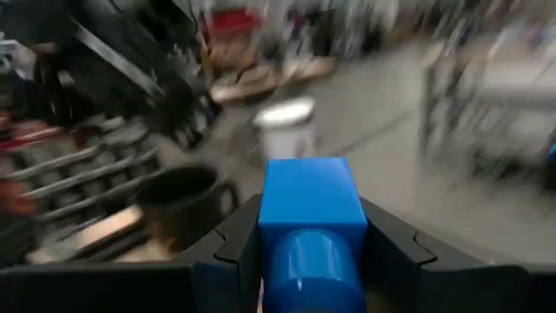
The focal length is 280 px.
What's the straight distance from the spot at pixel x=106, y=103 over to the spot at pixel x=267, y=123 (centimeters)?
About 177.1 cm

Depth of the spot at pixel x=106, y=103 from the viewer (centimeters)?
About 23.1 cm

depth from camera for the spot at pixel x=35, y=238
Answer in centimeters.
About 52.0 cm

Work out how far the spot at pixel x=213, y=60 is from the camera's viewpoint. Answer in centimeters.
About 301.8 cm

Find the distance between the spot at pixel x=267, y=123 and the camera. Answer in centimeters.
About 199.0 cm

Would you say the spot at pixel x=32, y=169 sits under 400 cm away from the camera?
Yes

